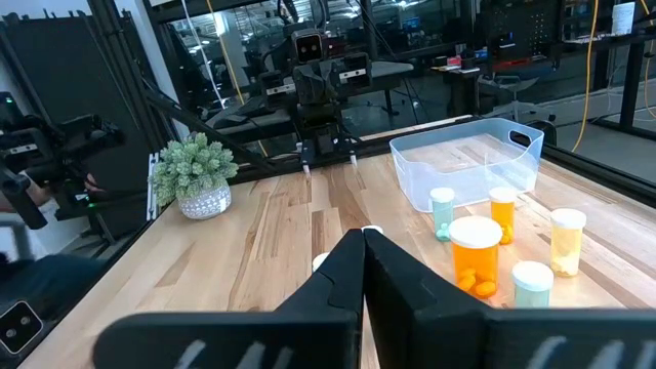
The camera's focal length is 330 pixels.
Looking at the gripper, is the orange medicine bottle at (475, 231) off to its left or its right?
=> Right
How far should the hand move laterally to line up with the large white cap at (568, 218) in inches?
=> Right 7.7 in
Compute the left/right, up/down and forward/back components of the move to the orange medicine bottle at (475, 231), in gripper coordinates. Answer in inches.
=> Right 4.4 in, down 3.4 in, forward 6.5 in
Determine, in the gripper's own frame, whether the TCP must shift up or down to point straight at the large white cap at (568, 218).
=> Down
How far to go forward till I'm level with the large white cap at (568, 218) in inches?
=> Approximately 6.7 in
